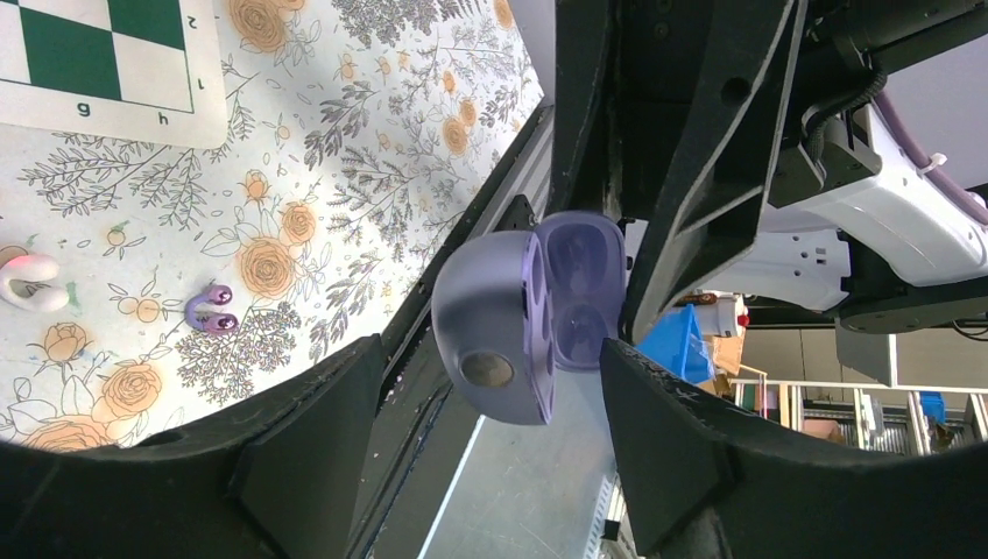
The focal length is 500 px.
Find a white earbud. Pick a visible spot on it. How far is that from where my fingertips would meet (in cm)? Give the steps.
Where the fingertips would meet: at (488, 348), depth ≈ 14.9 cm
White earbud: at (32, 267), depth ≈ 22.6 cm
Ahead = object depth − fingertip depth = 22.6 − 14.9 = 7.7 cm
Right of the fingertips ≈ -21.0 cm
Down from the fingertips ≈ -2.7 cm
Straight-line distance = √(ahead² + right² + down²) = √(7.7² + (-21.0)² + (-2.7)²) = 22.5 cm
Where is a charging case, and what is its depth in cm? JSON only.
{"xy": [529, 284], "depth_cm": 12.2}
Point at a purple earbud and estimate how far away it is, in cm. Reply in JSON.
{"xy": [217, 323], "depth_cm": 29.6}
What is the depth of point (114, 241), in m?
0.264
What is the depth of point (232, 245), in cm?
31.7
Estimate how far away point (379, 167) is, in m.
0.430
